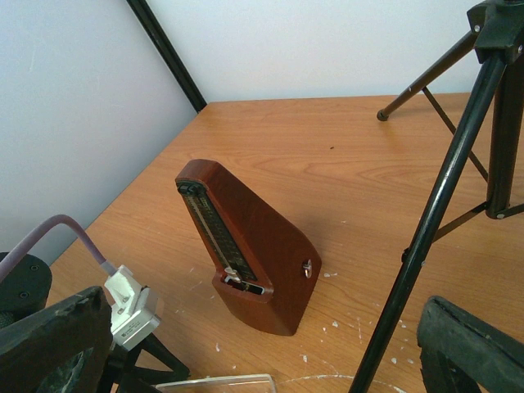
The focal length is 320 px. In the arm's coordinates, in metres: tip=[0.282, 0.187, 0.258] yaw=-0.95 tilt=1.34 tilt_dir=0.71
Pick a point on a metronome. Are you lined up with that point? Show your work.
Metronome: pixel (249, 246)
Where the gripper would land, going straight down: below the picture
Gap right in the picture ~ -0.066 m
Gap up in the picture ~ 0.136 m
Picture right, in the arm's axes = (cos(yaw), sin(yaw)) = (cos(-0.95), sin(-0.95)) = (0.582, -0.813)
Picture up, in the arm's axes = (-sin(yaw), cos(yaw)) = (0.813, 0.582)
Move = gap right * picture right + gap up * picture up = -0.066 * (0.582, -0.813) + 0.136 * (0.813, 0.582) = (0.072, 0.133) m
Goal = tip + move = (0.282, 0.187) + (0.072, 0.133) = (0.354, 0.320) m
Distance to move = sqrt(0.072**2 + 0.133**2) = 0.151 m
Lined up (within 0.02 m)? 0.151 >= 0.02, so no
